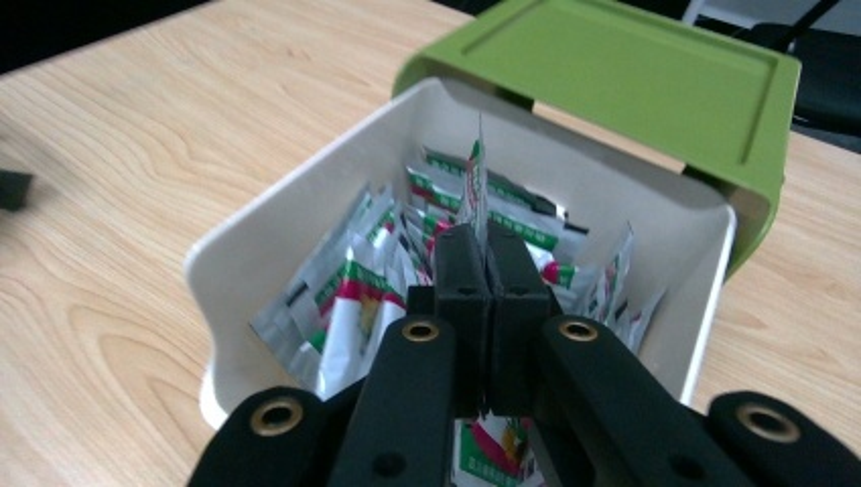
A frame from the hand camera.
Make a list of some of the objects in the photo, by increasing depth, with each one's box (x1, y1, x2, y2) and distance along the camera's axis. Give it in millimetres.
1. black plastic part: [189, 388, 327, 487]; 63 mm
2. black plastic part: [536, 315, 751, 487]; 65 mm
3. black plastic part: [707, 392, 861, 487]; 65 mm
4. black plastic part: [329, 317, 457, 487]; 67 mm
5. black plastic part: [487, 223, 550, 416]; 97 mm
6. black plastic part: [435, 225, 491, 418]; 99 mm
7. white plastic container: [185, 79, 735, 426]; 166 mm
8. green plastic lid: [394, 0, 800, 276]; 181 mm
9. black chair: [739, 0, 861, 136]; 813 mm

